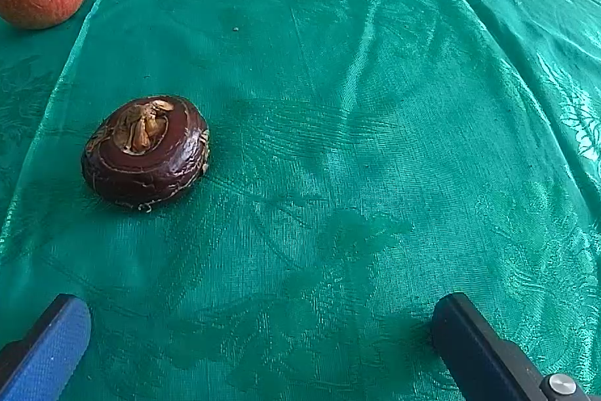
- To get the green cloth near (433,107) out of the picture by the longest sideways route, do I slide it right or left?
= left
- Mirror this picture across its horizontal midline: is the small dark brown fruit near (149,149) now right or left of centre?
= left
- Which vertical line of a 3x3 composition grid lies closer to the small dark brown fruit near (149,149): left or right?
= left
